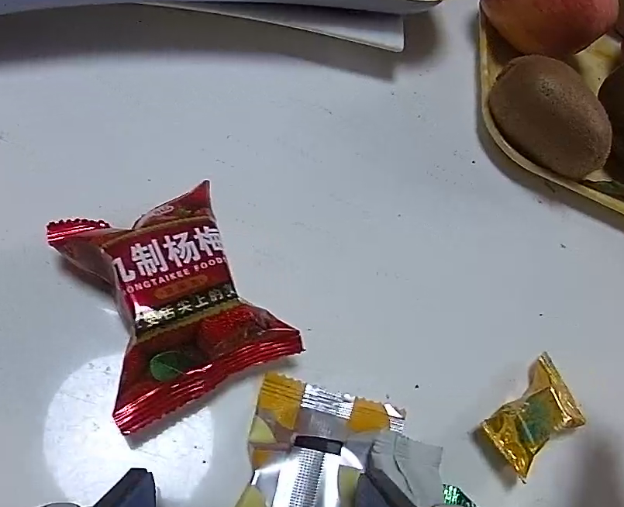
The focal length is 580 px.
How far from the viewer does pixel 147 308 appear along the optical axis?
16.4 centimetres

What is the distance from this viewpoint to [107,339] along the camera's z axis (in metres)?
0.19

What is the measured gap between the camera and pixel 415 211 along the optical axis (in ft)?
0.81

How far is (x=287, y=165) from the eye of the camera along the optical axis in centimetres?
24.2

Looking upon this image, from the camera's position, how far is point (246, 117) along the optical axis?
9.81 inches

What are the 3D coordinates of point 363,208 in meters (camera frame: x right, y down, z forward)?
(0.022, -0.019, 0.241)

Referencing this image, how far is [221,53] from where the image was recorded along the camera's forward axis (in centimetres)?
26.4

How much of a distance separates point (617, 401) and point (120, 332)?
0.21 metres

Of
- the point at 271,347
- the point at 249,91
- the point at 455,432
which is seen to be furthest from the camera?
the point at 249,91

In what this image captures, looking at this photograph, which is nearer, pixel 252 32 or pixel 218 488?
pixel 218 488

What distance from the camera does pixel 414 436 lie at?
0.663ft

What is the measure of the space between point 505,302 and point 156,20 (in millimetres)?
210

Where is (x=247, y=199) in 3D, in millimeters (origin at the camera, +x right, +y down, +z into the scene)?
(-25, -22, 230)

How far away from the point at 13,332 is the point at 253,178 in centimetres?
11.2

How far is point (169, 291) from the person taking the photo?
16.9cm

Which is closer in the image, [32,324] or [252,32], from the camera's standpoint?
[32,324]

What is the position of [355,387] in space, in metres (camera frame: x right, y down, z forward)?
(0.016, 0.048, 0.206)

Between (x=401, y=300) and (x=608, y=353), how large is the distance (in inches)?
4.19

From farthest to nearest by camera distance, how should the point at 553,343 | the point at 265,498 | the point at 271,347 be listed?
the point at 553,343 → the point at 271,347 → the point at 265,498

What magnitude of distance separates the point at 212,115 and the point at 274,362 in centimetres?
11.3

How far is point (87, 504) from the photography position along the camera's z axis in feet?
0.54

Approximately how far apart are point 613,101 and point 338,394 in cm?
20.9

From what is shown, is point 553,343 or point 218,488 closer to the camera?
point 218,488
